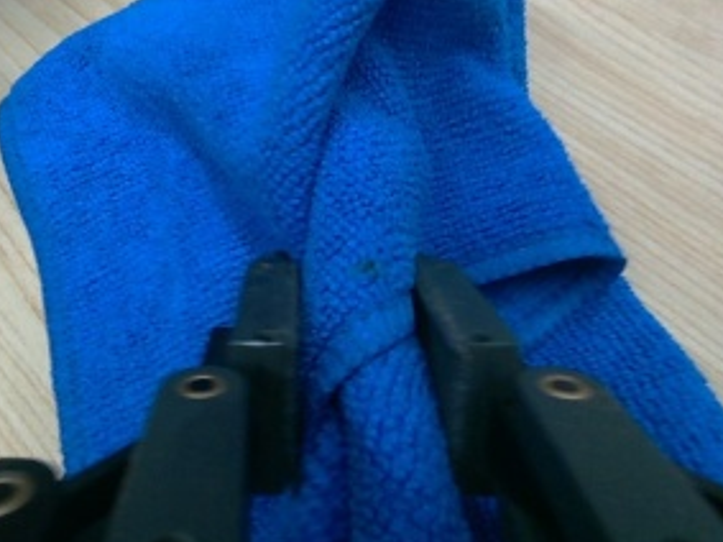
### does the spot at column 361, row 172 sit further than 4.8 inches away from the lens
Nope

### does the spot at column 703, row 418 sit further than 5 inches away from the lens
Nope

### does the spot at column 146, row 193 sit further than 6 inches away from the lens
Nope

